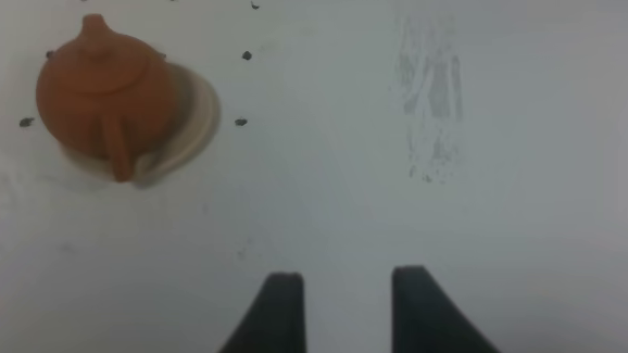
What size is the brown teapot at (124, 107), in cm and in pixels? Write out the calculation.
True size: about 8.8 cm
Opposite edges: (50, 57), (166, 135)
Apparent size = sqrt((166 - 50)^2 + (135 - 57)^2) = 140 px
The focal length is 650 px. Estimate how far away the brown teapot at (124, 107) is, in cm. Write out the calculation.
Distance from the camera = focal length * true size / apparent size = 650 * 8.8 / 140 = 40.9 cm
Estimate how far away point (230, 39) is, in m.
0.536
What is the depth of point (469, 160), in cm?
44.3
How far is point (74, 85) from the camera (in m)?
0.409
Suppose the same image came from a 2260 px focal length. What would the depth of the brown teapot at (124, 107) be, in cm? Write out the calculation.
Distance from the camera = focal length * true size / apparent size = 2260 * 8.8 / 140 = 142.1 cm
